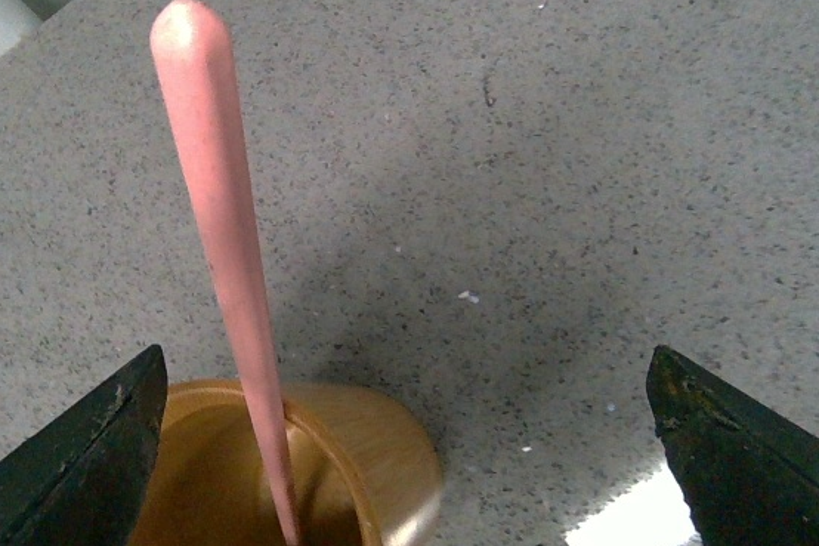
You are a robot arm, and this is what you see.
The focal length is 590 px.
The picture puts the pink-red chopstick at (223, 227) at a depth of 2.9 inches.
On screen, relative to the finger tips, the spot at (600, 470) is lower.
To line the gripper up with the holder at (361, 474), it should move 0.2 inches to the left and 1.5 inches down.
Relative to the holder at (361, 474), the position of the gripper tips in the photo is higher.
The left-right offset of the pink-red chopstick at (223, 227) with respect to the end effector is 0.9 inches to the left.
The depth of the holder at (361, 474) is 4.9 inches.
